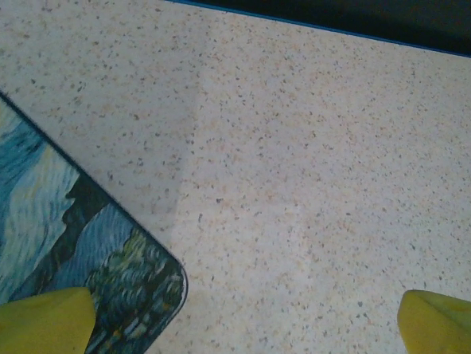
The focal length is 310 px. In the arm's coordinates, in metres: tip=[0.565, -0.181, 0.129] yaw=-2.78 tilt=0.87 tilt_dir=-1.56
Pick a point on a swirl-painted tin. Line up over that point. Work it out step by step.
Swirl-painted tin: at (66, 239)
Where the gripper would land: (180, 299)
Error right in the image ≈ -0.056 m
Error up in the image ≈ 0.021 m
Image right, in the arm's axes = (cos(yaw), sin(yaw)) = (cos(-2.78), sin(-2.78)) = (-0.935, -0.354)
Image up, in the arm's axes = (-sin(yaw), cos(yaw)) = (0.354, -0.935)
Move = error right × image right + error up × image up = -0.056 × (-0.935, -0.354) + 0.021 × (0.354, -0.935) = (0.060, 0.000) m
New position = tip + move = (0.565, -0.181) + (0.060, 0.000) = (0.625, -0.181) m
Distance to move = √(0.060² + 0.000²) = 0.060 m
Already lined up (within 0.02 m)? 0.060 ≥ 0.02, so no
